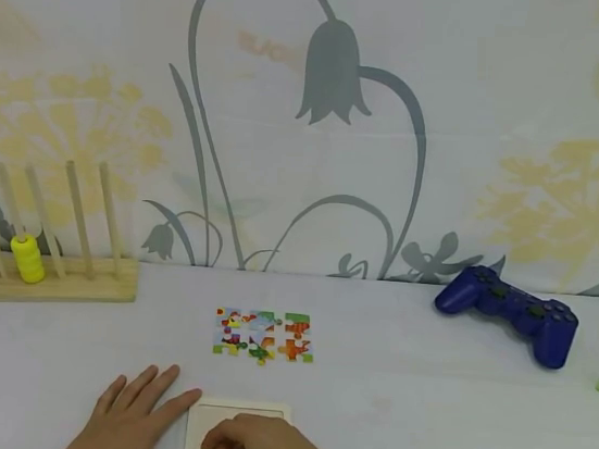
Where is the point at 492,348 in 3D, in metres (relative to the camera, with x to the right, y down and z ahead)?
(0.224, 0.162, 0.675)

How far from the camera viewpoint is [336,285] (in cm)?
71.8

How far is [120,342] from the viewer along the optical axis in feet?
1.960

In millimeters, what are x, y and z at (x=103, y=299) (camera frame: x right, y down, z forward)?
(-247, 106, 637)

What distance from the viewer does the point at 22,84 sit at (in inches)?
17.36

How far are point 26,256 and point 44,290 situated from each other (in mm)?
64

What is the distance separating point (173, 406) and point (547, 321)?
1.449 ft

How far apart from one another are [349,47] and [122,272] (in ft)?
1.327

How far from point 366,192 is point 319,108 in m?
0.144

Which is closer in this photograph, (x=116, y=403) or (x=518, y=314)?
(x=116, y=403)

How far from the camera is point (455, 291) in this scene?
70.1 cm

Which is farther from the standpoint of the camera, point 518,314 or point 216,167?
point 518,314

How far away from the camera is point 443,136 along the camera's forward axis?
0.542 m

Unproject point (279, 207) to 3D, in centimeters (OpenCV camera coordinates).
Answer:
(-2.4, -2.1, 60.8)

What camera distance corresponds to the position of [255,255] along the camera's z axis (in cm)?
68.1

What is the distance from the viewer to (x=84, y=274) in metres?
0.634

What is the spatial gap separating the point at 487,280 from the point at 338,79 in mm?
375

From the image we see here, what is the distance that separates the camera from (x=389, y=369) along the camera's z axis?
0.632 m

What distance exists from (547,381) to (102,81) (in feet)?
1.973

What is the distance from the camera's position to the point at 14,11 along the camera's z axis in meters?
0.384
